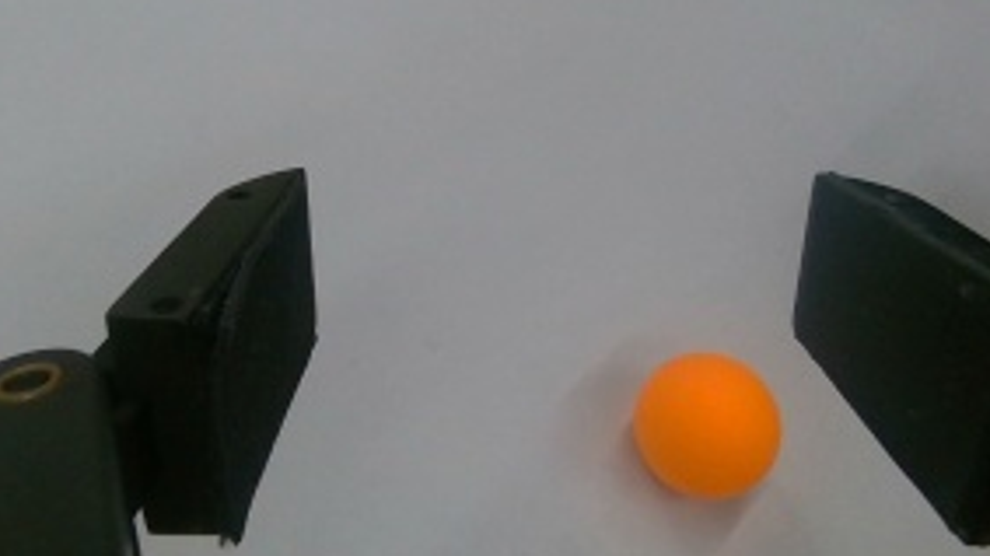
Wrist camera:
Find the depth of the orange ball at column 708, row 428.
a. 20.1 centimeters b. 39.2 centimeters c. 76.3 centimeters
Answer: a
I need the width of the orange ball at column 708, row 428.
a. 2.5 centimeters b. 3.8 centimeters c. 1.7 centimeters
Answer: b
